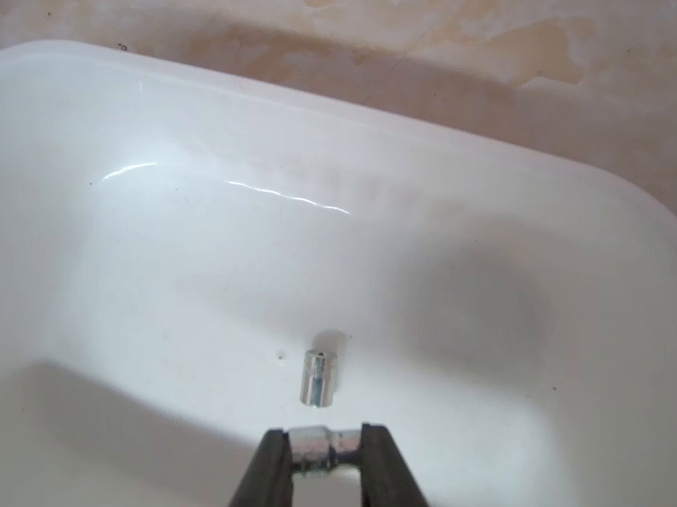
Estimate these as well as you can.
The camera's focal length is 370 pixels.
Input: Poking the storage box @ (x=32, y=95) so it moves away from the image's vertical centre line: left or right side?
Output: right
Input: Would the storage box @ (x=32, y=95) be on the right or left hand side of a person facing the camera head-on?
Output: right
